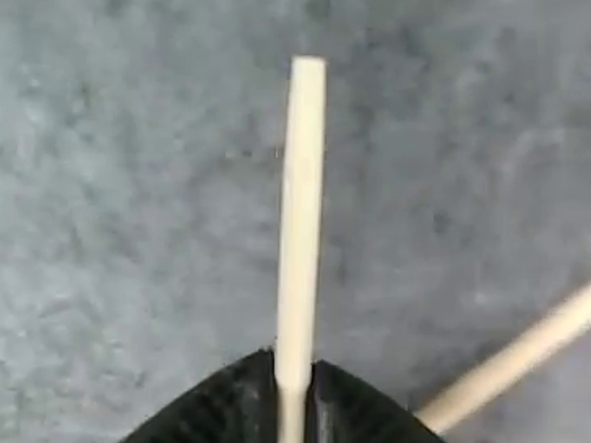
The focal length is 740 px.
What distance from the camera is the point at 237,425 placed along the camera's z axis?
0.361 feet

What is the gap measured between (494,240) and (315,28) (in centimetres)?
5.4

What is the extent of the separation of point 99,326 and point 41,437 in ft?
0.083

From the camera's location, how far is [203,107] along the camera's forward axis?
0.426 ft

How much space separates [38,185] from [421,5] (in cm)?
7.4

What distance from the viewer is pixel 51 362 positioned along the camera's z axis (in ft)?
0.455

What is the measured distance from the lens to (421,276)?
14.4 centimetres

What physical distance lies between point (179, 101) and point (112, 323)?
0.043 metres

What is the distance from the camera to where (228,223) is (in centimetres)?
13.6

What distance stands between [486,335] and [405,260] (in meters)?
0.025

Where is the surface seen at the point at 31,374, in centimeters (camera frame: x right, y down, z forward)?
(-4.9, 2.8, 13.9)

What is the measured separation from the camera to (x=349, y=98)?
0.436 ft

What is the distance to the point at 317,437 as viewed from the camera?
0.114 meters

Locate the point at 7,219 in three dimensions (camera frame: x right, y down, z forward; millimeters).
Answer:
(-50, 0, 131)

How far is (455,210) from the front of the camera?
0.141 m

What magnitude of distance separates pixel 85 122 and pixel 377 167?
0.171 ft

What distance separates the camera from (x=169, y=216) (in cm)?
13.4

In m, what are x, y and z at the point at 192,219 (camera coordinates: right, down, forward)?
(-0.019, 0.000, 0.135)
